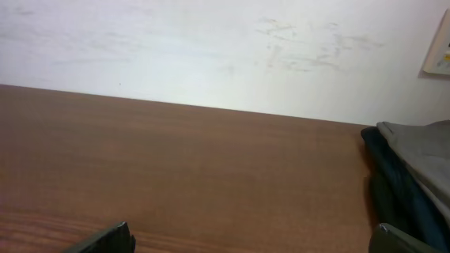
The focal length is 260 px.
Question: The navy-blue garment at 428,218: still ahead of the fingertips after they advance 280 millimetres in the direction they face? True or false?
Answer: False

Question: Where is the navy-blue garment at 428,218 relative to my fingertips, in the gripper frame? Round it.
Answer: Right: 0.22 metres, down: 0.15 metres, forward: 0.18 metres

